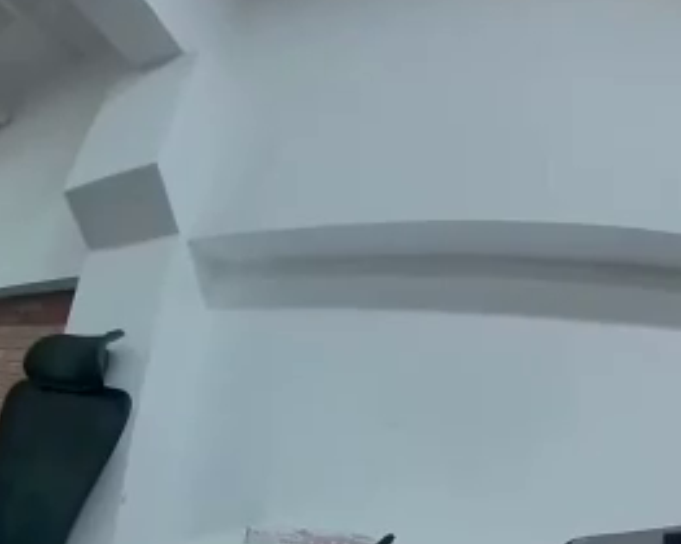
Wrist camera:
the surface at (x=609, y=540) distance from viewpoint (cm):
18.9
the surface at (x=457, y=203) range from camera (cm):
90.9
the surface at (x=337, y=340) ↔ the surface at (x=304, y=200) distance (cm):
37.2
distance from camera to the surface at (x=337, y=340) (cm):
99.9
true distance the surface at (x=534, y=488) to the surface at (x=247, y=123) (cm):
129.1
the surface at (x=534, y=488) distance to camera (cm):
73.0
